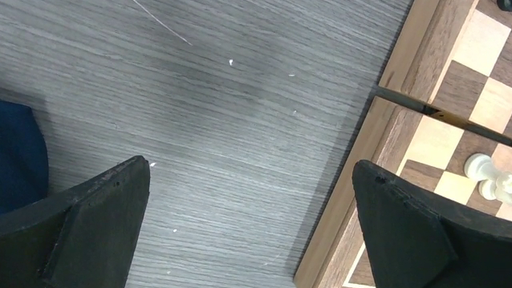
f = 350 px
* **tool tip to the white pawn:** 15.2 centimeters
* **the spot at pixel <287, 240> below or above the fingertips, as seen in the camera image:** Below
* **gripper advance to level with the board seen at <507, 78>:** 7.3 centimeters
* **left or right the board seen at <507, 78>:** Right
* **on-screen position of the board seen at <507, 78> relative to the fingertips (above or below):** Above
